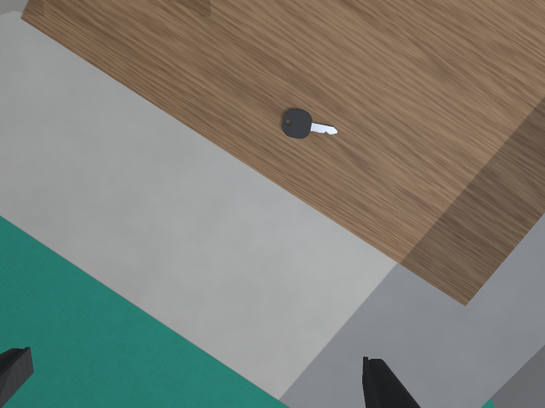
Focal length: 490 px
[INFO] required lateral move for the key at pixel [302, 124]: right
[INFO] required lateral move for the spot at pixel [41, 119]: left
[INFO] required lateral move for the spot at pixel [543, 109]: right
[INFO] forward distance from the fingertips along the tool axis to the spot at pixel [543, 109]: 10.9 in
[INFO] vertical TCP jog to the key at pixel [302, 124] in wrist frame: up 0.4 in
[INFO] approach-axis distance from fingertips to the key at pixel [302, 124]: 10.9 in
